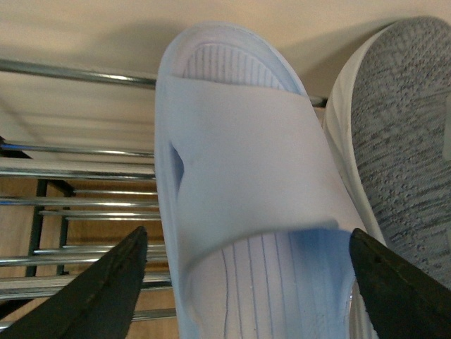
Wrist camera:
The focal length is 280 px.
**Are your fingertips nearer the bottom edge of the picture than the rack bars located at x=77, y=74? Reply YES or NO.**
YES.

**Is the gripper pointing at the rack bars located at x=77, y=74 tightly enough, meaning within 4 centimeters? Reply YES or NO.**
NO

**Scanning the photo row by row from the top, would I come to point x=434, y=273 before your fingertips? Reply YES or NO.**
NO.

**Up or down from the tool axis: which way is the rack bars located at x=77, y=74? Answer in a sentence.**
You'd move up.

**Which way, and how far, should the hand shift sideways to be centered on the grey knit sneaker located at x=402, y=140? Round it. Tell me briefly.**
9 centimeters to the right, more or less.

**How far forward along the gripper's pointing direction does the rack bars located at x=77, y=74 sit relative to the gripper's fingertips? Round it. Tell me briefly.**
9 centimeters forward.

